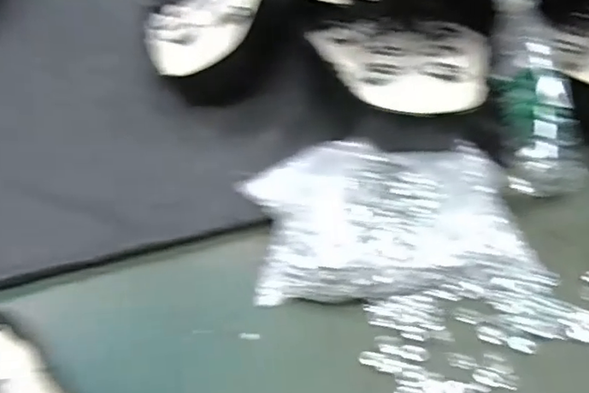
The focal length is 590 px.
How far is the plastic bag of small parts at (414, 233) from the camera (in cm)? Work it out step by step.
Edges: (255, 293), (553, 276)
True size ≈ 28.4 cm
Size in the image = √((553 - 255)² + (293 - 276)²) = 298 px
Distance from the camera = focal length × true size / size in the image = 590 × 28.4 / 298 = 56.2 cm
